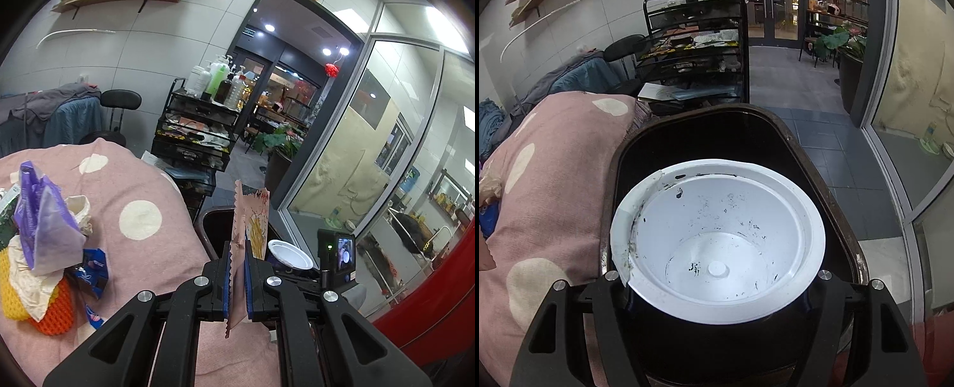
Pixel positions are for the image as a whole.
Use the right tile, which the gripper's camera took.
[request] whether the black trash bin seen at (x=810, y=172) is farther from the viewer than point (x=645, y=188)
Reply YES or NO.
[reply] YES.
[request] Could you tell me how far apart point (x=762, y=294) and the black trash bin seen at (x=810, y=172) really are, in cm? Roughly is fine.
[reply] 14 cm.
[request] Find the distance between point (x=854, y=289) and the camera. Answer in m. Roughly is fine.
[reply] 0.07 m.
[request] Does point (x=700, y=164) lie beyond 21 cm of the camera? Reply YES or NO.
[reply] NO.
